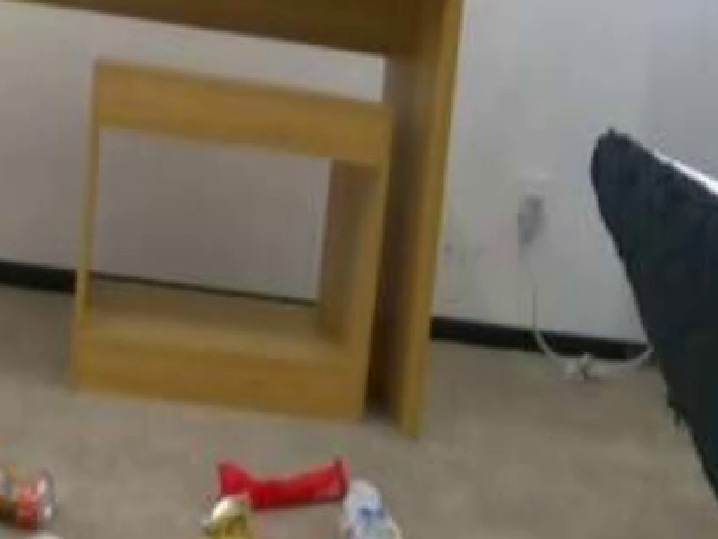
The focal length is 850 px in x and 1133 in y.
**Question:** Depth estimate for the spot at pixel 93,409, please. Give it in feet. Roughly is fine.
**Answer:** 5 feet

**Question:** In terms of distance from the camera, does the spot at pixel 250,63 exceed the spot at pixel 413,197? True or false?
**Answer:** True

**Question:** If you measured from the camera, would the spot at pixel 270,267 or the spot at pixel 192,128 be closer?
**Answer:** The spot at pixel 192,128

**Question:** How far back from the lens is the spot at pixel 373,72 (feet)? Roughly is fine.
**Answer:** 7 feet

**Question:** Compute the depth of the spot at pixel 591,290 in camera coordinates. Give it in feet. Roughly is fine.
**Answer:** 8 feet

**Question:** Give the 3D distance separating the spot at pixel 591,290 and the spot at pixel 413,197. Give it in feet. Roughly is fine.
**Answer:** 3 feet

